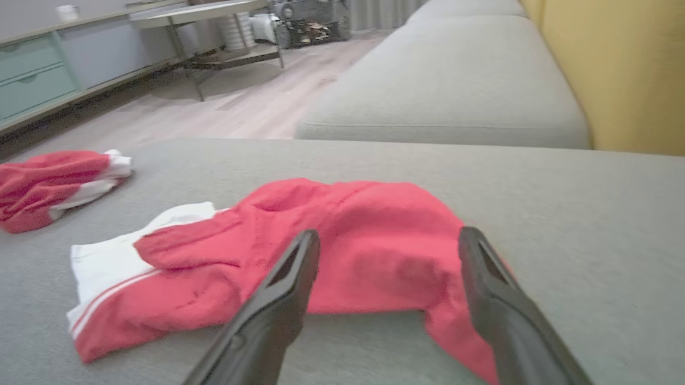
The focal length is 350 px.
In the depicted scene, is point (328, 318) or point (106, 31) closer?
point (328, 318)

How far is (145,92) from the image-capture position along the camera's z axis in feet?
8.456

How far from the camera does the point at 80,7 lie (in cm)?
242.1

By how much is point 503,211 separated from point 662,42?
35.4cm

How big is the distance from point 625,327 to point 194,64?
10.131 feet

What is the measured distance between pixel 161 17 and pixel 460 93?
76.23 inches

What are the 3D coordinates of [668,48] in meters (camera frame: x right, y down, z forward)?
(0.415, -0.187, 0.392)

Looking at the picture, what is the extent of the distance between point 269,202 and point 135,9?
107.15 inches

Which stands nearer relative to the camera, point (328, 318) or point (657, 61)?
point (328, 318)

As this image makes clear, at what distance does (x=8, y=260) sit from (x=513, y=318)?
498 millimetres

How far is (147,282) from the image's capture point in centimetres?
27.3

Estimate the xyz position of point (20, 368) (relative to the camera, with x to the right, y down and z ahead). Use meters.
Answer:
(-0.240, 0.131, 0.265)

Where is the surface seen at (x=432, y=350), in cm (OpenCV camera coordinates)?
(5.5, 9.8, 20.3)

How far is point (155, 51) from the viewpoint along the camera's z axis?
2.554m

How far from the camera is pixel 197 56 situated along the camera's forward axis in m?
2.960

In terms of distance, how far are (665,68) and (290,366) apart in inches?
22.08

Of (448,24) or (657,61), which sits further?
(448,24)

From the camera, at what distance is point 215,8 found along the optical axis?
2.012m

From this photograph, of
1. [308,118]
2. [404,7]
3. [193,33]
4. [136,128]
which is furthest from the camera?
[404,7]

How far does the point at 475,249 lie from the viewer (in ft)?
0.310

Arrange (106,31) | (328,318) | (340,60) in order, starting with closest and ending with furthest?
(328,318) < (106,31) < (340,60)

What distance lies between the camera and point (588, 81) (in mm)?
623

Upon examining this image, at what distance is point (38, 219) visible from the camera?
42.2 cm
